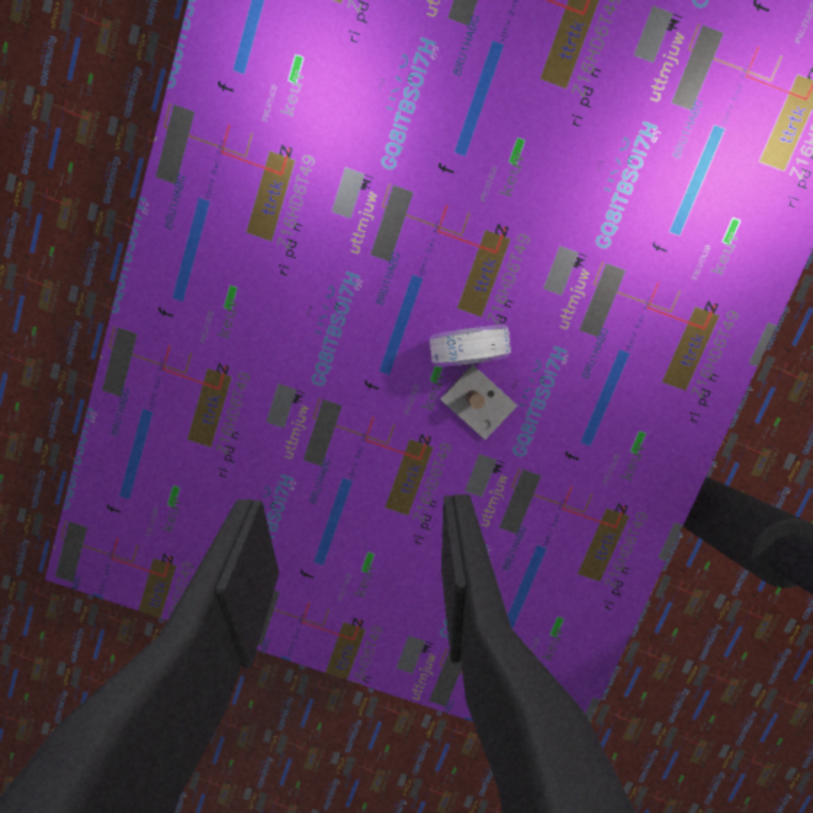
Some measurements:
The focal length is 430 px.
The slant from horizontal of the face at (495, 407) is 0 deg.
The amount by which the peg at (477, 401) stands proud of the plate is 41 mm.
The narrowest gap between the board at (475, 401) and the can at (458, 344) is 5 mm.
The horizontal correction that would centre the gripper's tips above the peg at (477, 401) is 83 mm.
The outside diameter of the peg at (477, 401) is 17 mm.
